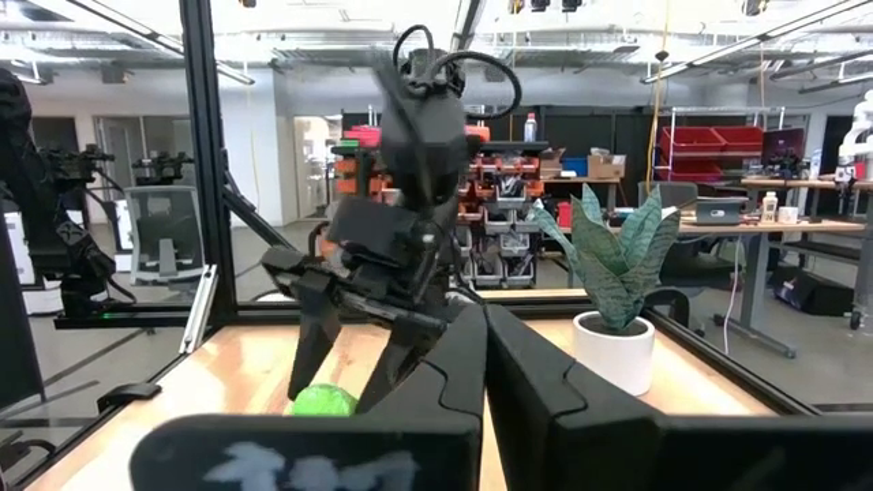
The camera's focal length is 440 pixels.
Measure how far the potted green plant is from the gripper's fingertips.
Around 41.3 centimeters, I'd say.

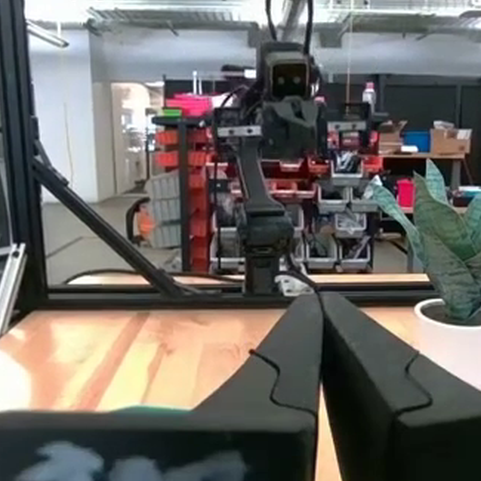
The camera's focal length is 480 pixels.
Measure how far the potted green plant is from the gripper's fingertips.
Around 41.0 centimeters, I'd say.

